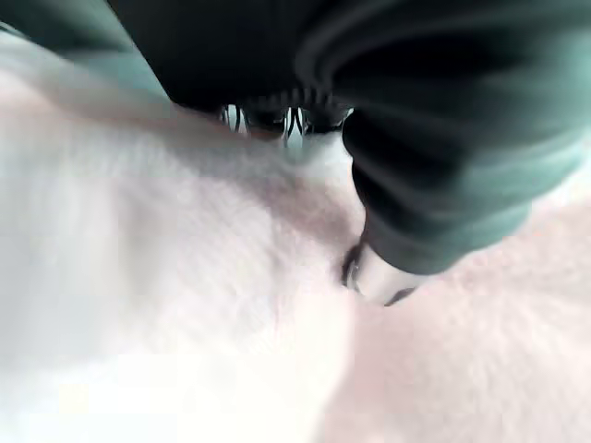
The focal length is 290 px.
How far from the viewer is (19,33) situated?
19.1 centimetres

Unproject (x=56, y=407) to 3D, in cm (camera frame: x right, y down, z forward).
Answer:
(-9.0, 6.2, 10.5)

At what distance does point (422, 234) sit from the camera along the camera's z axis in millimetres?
69

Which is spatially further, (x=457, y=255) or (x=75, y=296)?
(x=75, y=296)

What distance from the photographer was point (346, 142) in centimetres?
6.8

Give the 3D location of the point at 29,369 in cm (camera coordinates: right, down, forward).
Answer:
(-10.0, 4.8, 10.5)

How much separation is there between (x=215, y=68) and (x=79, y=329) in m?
0.113

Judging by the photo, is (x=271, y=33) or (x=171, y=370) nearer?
(x=271, y=33)

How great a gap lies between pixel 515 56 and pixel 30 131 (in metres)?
0.163

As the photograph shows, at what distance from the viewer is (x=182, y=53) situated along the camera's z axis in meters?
0.061

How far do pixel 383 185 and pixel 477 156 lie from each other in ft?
0.070

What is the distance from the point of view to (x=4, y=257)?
0.115 metres

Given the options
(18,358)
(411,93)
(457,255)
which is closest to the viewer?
(411,93)

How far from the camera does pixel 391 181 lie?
61 millimetres

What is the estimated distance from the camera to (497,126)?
1.64 inches

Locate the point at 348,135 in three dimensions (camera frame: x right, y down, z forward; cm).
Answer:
(1.1, -2.4, 6.7)

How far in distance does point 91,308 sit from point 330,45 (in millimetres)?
129

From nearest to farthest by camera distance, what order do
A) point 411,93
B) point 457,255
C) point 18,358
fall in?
point 411,93, point 457,255, point 18,358

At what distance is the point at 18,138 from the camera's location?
11.8 cm

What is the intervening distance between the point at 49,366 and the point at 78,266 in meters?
0.039

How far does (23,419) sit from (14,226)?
2.93 inches

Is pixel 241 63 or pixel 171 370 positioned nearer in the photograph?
pixel 241 63

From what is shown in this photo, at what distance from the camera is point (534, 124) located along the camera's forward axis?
0.133 ft
